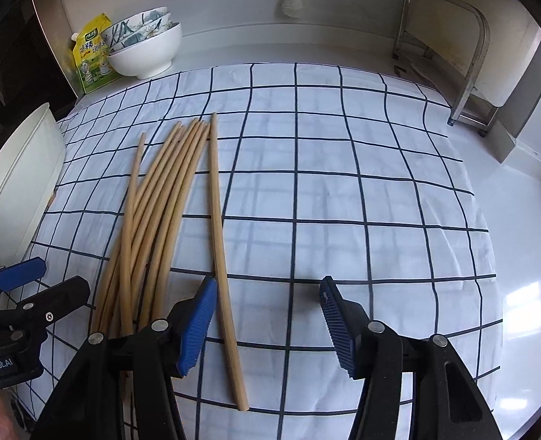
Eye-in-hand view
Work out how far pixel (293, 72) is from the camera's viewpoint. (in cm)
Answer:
approx. 20.1 centimeters
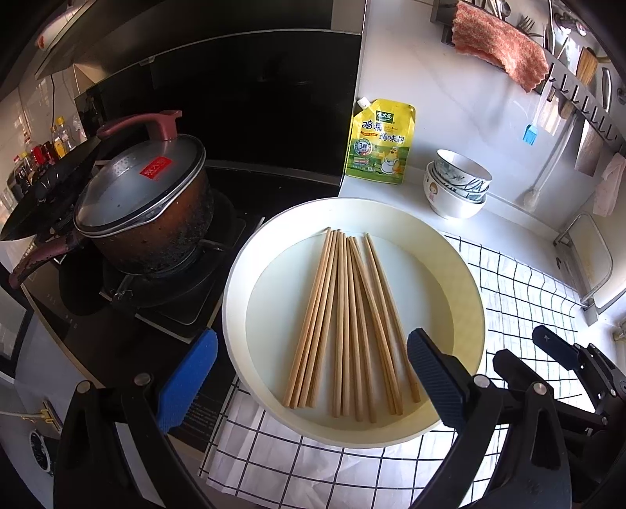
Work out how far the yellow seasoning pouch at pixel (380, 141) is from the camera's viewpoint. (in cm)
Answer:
approx. 42.3 centimeters
